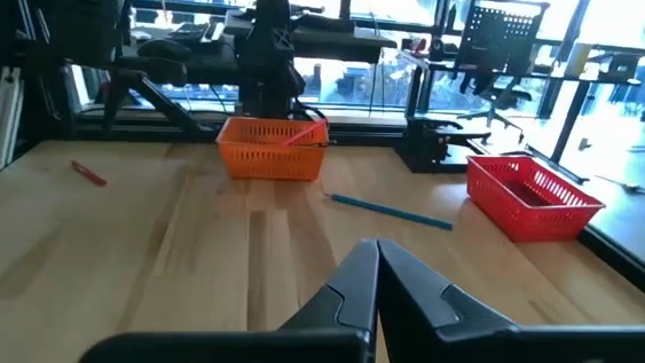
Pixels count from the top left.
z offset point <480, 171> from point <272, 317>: 18.0 centimeters
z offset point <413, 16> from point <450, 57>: 109.8 centimeters
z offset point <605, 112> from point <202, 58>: 377.6 centimeters
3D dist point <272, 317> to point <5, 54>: 54.0 centimeters
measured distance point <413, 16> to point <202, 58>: 335.3 centimeters
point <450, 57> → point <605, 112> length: 330.7 centimeters
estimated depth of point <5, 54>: 54.0 centimeters
